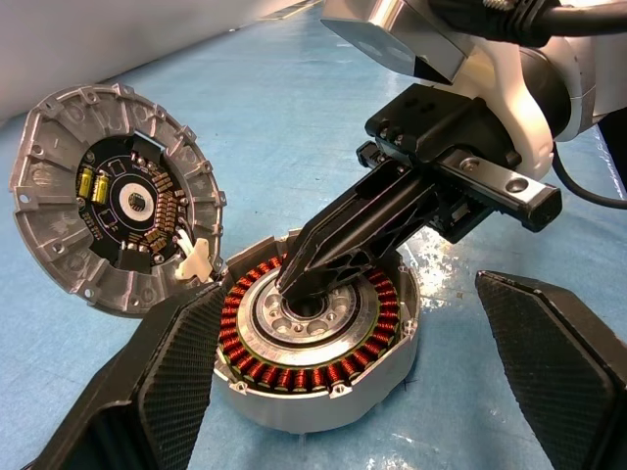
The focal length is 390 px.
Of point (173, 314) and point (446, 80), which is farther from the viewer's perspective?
point (446, 80)

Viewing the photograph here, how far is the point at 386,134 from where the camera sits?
0.483 feet

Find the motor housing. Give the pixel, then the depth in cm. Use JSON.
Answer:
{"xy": [323, 387], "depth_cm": 13.6}

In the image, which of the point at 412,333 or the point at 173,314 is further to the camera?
the point at 412,333

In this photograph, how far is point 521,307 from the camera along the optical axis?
85mm

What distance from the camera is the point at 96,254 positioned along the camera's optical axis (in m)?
0.133

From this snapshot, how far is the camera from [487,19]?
0.331ft

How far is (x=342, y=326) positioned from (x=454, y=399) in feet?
0.182

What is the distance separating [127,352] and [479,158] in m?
0.117

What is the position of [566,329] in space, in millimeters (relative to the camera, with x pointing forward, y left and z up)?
(71, -46, -16)

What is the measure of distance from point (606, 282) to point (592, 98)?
4.01 inches

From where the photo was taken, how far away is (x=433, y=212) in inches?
6.05

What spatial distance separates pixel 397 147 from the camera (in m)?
0.145

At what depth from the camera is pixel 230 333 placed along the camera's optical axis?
0.522 feet

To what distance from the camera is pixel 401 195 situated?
0.148m

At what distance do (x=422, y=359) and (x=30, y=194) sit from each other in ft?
0.525

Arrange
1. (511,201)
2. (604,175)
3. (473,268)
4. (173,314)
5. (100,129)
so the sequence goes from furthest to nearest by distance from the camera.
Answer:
(604,175), (473,268), (100,129), (511,201), (173,314)

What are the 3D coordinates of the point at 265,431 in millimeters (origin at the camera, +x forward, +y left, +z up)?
(156, 21, -76)
